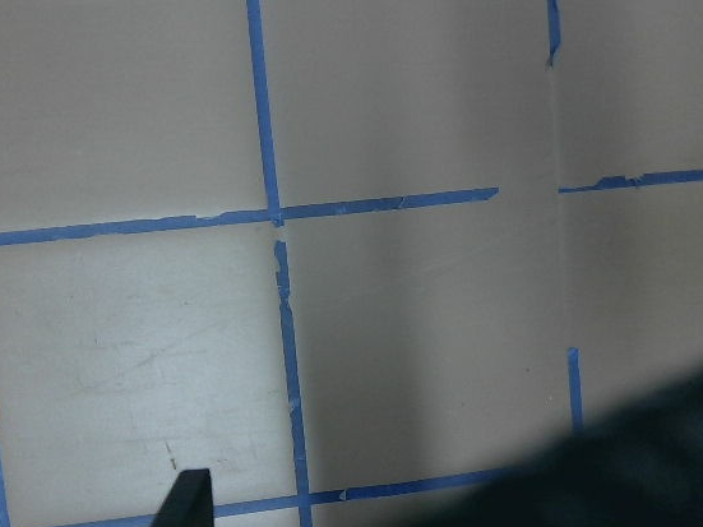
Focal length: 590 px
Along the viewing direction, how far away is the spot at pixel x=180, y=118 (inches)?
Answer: 18.4 in.
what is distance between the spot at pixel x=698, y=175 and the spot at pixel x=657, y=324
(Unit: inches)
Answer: 5.3 in.
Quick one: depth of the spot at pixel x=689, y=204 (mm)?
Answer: 518 mm.
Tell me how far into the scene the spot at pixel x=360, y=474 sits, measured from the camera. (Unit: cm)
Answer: 50.0 cm.
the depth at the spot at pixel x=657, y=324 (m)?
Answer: 0.521 m.
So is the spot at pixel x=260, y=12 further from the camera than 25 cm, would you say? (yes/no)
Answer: Yes.
